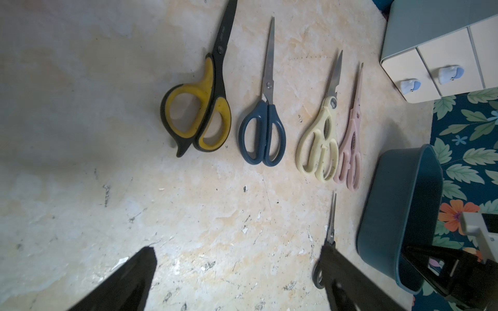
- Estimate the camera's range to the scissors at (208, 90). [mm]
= 165
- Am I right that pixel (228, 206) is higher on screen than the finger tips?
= Yes
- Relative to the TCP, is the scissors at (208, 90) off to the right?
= No
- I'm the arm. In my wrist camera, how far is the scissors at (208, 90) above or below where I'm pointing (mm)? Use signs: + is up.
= 66
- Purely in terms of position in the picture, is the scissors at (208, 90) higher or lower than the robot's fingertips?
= Higher
